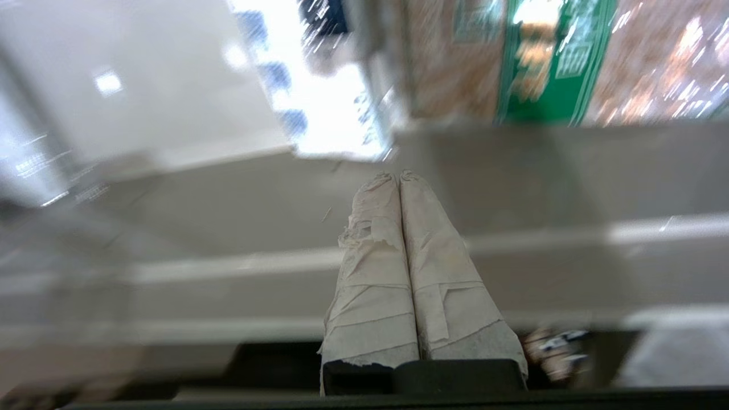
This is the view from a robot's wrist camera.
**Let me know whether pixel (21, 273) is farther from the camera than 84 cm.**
no

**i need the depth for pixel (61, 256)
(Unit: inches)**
16.3

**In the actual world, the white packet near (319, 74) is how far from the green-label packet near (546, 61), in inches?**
6.6

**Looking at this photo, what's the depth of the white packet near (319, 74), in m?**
0.289

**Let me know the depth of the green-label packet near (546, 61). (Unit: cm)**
26.6

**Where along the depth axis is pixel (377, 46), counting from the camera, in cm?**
29.3

